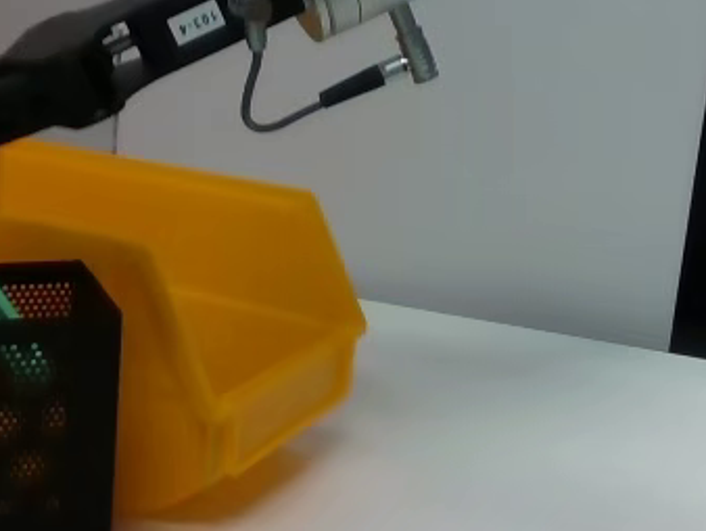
So how far away from us is the surface at x=633, y=178 in this picture? Tell me briefly.
About 847 mm from the camera.

Kindly provide the distance between the surface at x=677, y=143 and the surface at x=594, y=337. Tell me briefly.
That's roughly 146 mm.

If you stretched a string from the surface at x=646, y=402 straight to the surface at x=435, y=331, how long would it be? Tell me briefly.
It's about 153 mm.

As seen in the photo, which lies farther from the camera: the surface at x=291, y=329 or the surface at x=479, y=316? Tell me briefly.
The surface at x=479, y=316 is further.

